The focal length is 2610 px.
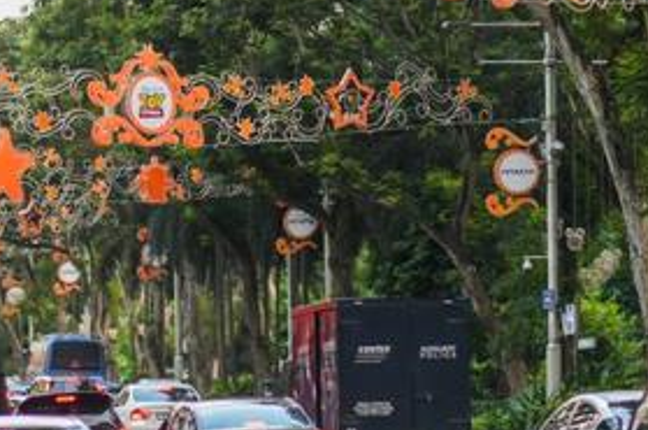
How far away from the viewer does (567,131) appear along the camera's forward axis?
58.9 meters

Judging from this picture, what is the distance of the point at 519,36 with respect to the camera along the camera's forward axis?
59175mm

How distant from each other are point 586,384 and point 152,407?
15348 millimetres

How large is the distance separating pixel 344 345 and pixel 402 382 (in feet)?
3.21

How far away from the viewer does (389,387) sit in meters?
36.7

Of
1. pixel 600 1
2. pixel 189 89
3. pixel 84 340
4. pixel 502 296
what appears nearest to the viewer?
pixel 600 1

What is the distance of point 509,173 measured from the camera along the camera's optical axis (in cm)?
4815

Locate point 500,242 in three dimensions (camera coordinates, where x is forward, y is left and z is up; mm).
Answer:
(65153, -4413, -696)

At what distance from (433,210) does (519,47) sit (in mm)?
4287

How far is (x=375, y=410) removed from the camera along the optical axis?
36.4 m

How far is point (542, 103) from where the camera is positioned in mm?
59051

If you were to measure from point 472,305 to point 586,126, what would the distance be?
12.2 metres

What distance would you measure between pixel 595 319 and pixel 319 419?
38118mm

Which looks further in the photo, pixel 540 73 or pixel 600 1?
pixel 540 73

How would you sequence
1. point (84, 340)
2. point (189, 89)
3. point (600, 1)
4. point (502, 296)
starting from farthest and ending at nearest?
point (84, 340), point (502, 296), point (189, 89), point (600, 1)

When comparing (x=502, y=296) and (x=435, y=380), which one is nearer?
(x=435, y=380)

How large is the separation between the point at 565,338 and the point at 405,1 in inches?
416

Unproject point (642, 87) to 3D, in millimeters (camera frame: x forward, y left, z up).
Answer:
(43524, -5321, 2136)

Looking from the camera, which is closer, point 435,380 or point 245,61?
point 435,380

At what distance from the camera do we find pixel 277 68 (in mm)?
56508

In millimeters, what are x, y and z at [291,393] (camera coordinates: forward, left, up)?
(40506, 505, -2775)

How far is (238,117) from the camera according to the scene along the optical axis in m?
55.8

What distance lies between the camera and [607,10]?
4506cm
